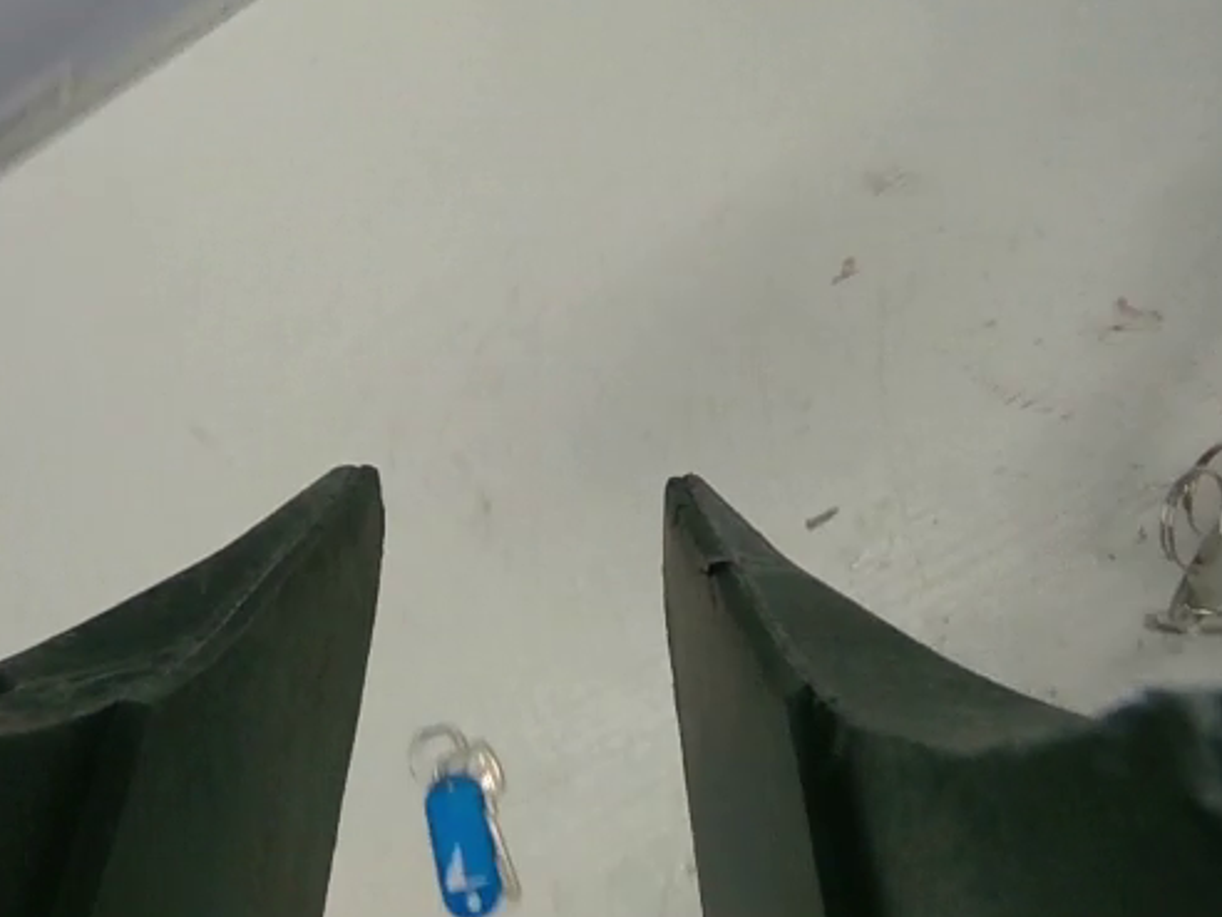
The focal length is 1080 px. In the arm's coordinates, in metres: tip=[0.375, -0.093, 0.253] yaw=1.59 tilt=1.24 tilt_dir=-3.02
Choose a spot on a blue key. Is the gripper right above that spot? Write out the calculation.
Blue key: pixel (455, 803)
Spot straight below the gripper: (747, 643)
Offset right in the picture ≈ -0.104 m
Offset up in the picture ≈ -0.054 m
Picture right, in the arm's axes = (cos(yaw), sin(yaw)) = (cos(1.59), sin(1.59)) = (-0.019, 1.000)
Picture up, in the arm's axes = (-sin(yaw), cos(yaw)) = (-1.000, -0.019)
Move = offset right × picture right + offset up × picture up = -0.104 × (-0.019, 1.000) + (-0.054) × (-1.000, -0.019) = (0.056, -0.103) m
Goal = tip + move = (0.375, -0.093) + (0.056, -0.103) = (0.431, -0.196) m
Length of the move = √(0.056² + (-0.103)²) = 0.117 m
Lined up (within 0.02 m)? 0.117 ≥ 0.02, so no
